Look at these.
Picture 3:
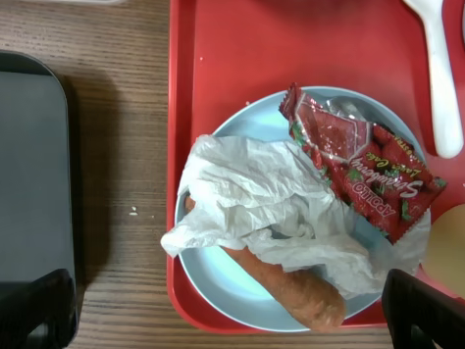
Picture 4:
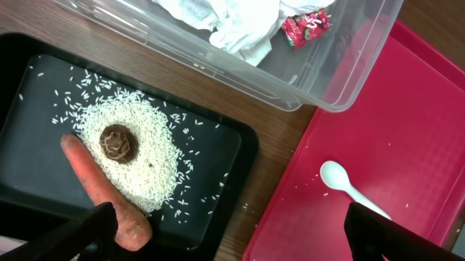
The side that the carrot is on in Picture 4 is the left.
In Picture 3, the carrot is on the right.
